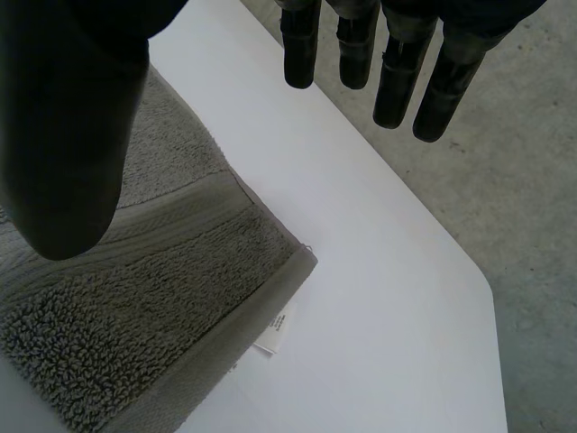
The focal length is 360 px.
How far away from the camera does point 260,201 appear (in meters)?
0.288

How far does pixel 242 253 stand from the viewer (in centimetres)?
23.5

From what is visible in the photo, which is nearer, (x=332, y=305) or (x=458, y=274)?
(x=332, y=305)

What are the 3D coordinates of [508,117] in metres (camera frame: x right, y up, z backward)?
(0.352, 0.151, -0.556)

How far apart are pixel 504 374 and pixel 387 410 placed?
0.597 m

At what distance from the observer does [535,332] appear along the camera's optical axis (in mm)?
646

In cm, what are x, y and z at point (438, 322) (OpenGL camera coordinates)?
(17.6, -12.5, -40.7)

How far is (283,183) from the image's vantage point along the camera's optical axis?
35.9 centimetres

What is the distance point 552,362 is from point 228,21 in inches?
32.55

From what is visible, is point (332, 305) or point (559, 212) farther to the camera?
point (559, 212)

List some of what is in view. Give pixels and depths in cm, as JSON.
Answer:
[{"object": "white label", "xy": [275, 332], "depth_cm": 23.8}]

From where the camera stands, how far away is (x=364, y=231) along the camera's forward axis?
1.365 feet

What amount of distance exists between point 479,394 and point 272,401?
0.945 ft

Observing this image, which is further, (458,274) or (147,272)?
(458,274)

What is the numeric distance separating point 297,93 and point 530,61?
0.348 meters

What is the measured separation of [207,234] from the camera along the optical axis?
0.742ft

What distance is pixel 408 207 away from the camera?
1.921 feet

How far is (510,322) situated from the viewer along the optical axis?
660mm
